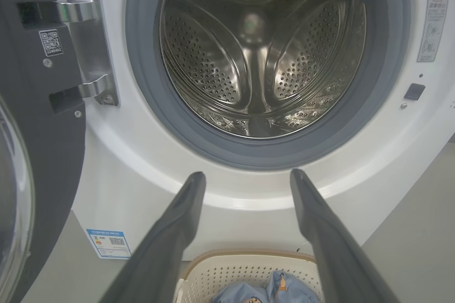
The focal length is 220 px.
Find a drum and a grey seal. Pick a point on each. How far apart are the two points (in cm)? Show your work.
Drum: pixel (258, 61), depth ≈ 59.6 cm
Grey seal: pixel (254, 155), depth ≈ 36.1 cm
Difference across the image ≈ 25.3 cm
Depth difference = 59.6 - 36.1 = 23.5 cm
Total distance = √(difference across the image² + depth difference²) = √(25.3² + 23.5²) = 34.5 cm
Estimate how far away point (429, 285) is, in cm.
56.3
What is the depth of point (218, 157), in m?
0.35
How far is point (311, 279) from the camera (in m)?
0.44
